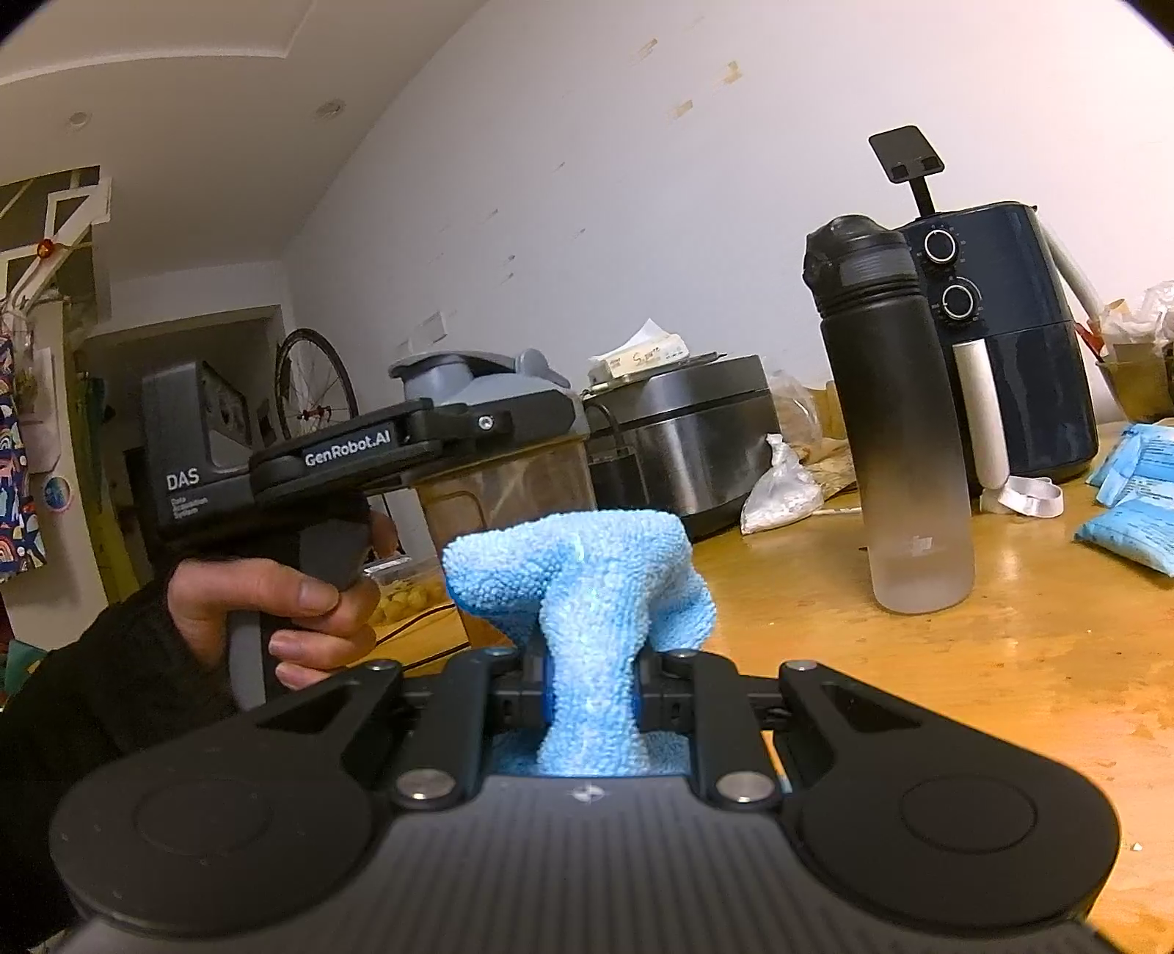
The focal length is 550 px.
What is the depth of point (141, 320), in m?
2.030
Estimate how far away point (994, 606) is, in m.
0.259
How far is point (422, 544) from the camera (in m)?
2.101
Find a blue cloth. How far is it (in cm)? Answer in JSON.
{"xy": [609, 581], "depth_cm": 10.6}
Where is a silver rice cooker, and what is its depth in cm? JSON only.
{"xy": [679, 435], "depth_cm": 63.1}
